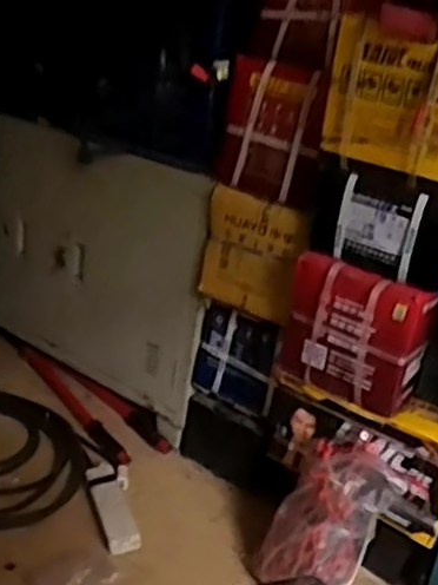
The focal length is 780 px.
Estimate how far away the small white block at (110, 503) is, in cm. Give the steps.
Opposite edges: (98, 464), (127, 553)
Actual span ≈ 16.1 cm
Span in the image = √((127 − 98)² + (553 − 464)²) = 94 px
Depth = focal length × actual span ÷ span in the image = 780 × 16.1 ÷ 94 = 133.6 cm
